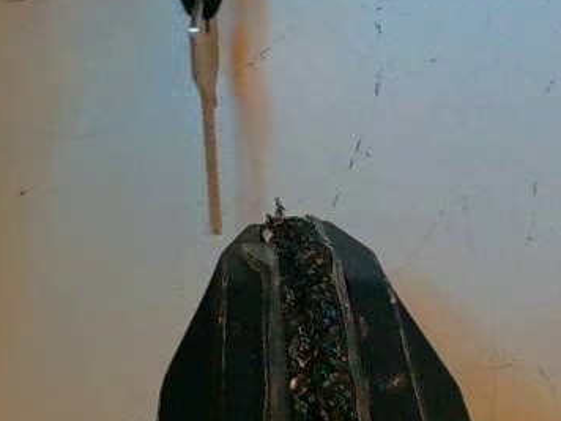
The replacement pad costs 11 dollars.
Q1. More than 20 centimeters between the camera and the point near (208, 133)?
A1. No.

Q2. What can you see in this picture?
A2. A dark, tapered gripper finger with a rough, speckled strip points towards a thin, narrow object with a black end, against a pale, scuffed surface.

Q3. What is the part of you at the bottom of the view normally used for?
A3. It is normally used for gripping and holding things.

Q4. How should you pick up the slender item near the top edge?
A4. Gently, by its wider end.

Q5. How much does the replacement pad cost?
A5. The replacement pad costs 11 dollars.

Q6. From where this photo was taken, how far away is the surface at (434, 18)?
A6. Around 11.6 centimeters.

